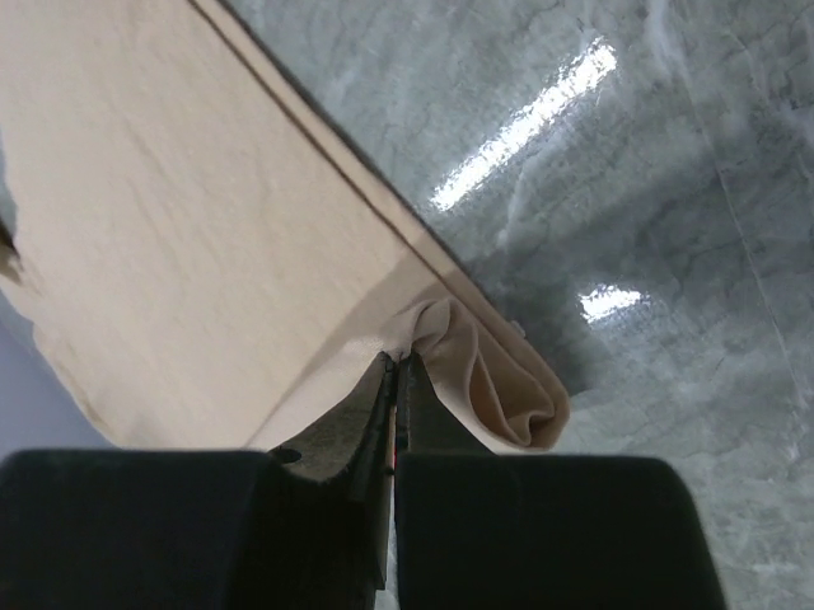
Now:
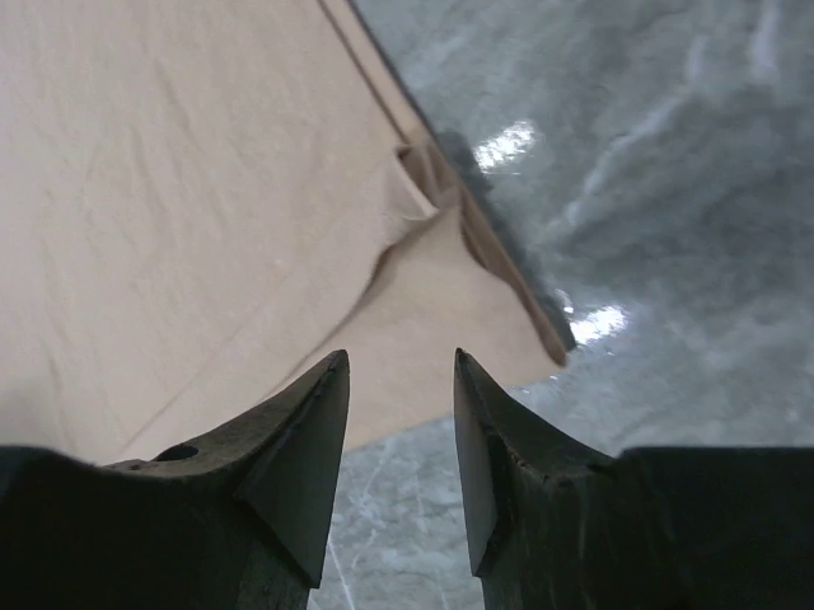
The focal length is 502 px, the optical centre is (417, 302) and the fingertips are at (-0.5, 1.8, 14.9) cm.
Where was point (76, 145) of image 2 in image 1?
[100, 203]
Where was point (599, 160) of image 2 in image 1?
[516, 184]
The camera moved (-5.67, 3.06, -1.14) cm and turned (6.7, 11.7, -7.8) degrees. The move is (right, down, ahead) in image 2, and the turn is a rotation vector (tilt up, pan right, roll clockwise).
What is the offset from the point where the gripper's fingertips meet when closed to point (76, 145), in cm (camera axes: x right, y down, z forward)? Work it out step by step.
Same point in image 1: (100, 203)
Lens distortion: small
Corrected for the turn = (100, 203) rotated by (-6.7, -11.7, 7.8) degrees = (-41, 196)
Parallax in x = -41 − 76 = -117 px
Pixels from centre = -41 − 417 = -458 px
Depth = (focal length × move right − pixels from centre × move ahead) ÷ parallax = (502 × (-5.67) − (-458) × (-1.14)) ÷ (-117) = (-2846.34 − 522.12) ÷ (-117) = -3368.46 ÷ (-117) = 28.8 cm
Right of the camera ≈ -19.9 cm
Down from the camera ≈ -9.2 cm
Offset = (right, down, depth) − fingertips = (-19.9, -9.2, 28.8) − (-0.5, 1.8, 14.9) = (-19.4, -11.0, 13.9) cm
Between the fingers? no
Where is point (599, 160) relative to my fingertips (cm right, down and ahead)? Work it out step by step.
Same point in image 1: (516, 184)
Lens distortion: small
Corrected for the turn = (516, 184) rotated by (-6.7, -11.7, 7.8) degrees = (422, 253)
Parallax in x = 422 − 599 = -177 px
Pixels from centre = 422 − 417 = 5 px
Depth = (focal length × move right − pixels from centre × move ahead) ÷ parallax = (502 × (-5.67) − 5 × (-1.14)) ÷ (-177) = (-2846.34 − (-5.7)) ÷ (-177) = -2840.64 ÷ (-177) = 16.0 cm
Right of the camera = (x − centre x) × depth ÷ focal length = (599 − 417) × 16.0 ÷ 502 = 5.8 cm
Down from the camera = (y − centre y) × depth ÷ focal length = (160 − 302) × 16.0 ÷ 502 = -4.5 cm
Offset = (right, down, depth) − fingertips = (5.8, -4.5, 16.0) − (-0.5, 1.8, 14.9) = (6.3, -6.3, 1.1) cm
Between the fingers? no
